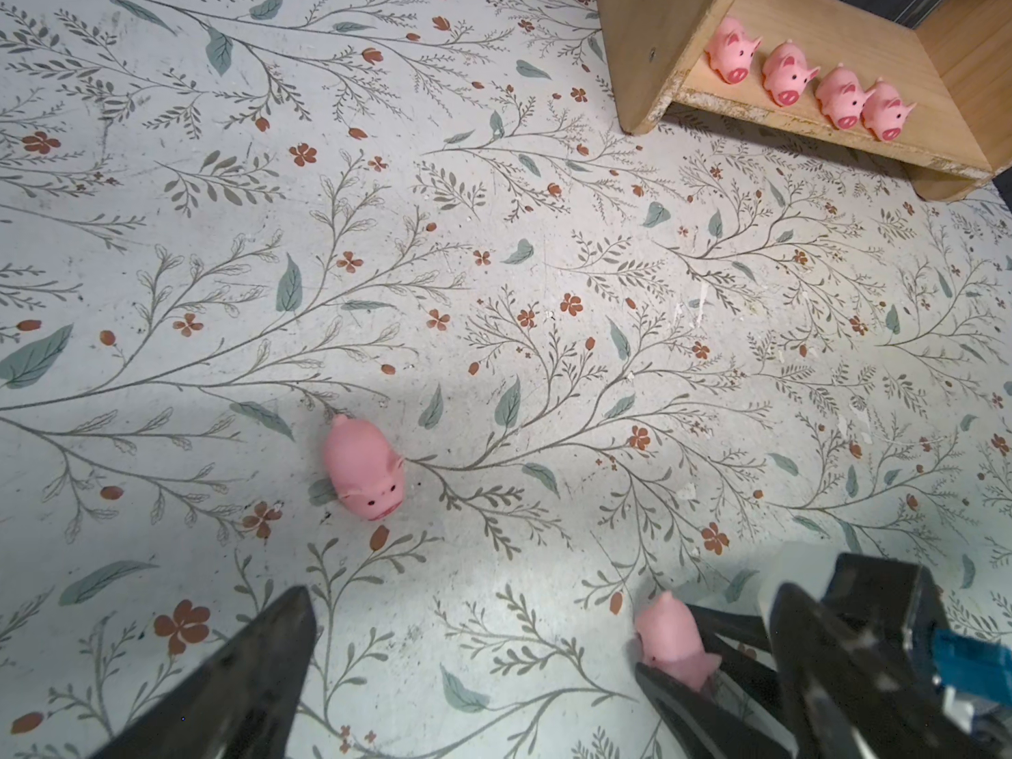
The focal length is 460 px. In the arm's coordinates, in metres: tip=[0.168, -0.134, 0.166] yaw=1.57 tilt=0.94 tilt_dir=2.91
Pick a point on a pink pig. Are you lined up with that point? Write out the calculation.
Pink pig: pixel (365, 466)
Spot straight below the gripper: (443, 596)
Error right in the image ≈ -0.044 m
Error up in the image ≈ 0.053 m
Image right, in the arm's axes = (cos(yaw), sin(yaw)) = (cos(1.57), sin(1.57)) = (0.001, 1.000)
Image up, in the arm's axes = (-sin(yaw), cos(yaw)) = (-1.000, 0.001)
Move = error right × image right + error up × image up = -0.044 × (0.001, 1.000) + 0.053 × (-1.000, 0.001) = (-0.053, -0.044) m
Target = tip + move = (0.168, -0.134) + (-0.053, -0.044) = (0.115, -0.178) m
Length of the move = √((-0.053)² + (-0.044)²) = 0.069 m
Lined up (within 0.02 m)? 0.069 ≥ 0.02, so no
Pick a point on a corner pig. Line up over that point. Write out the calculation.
Corner pig: pixel (730, 50)
Spot straight below the gripper: (443, 596)
Error right in the image ≈ 0.176 m
Error up in the image ≈ 0.345 m
Image right, in the arm's axes = (cos(yaw), sin(yaw)) = (cos(1.57), sin(1.57)) = (0.001, 1.000)
Image up, in the arm's axes = (-sin(yaw), cos(yaw)) = (-1.000, 0.001)
Move = error right × image right + error up × image up = 0.176 × (0.001, 1.000) + 0.345 × (-1.000, 0.001) = (-0.345, 0.176) m
Target = tip + move = (0.168, -0.134) + (-0.345, 0.176) = (-0.177, 0.042) m
Length of the move = √((-0.345)² + 0.176²) = 0.387 m
Lined up before moving (within 0.02 m)? 0.387 ≥ 0.02, so no
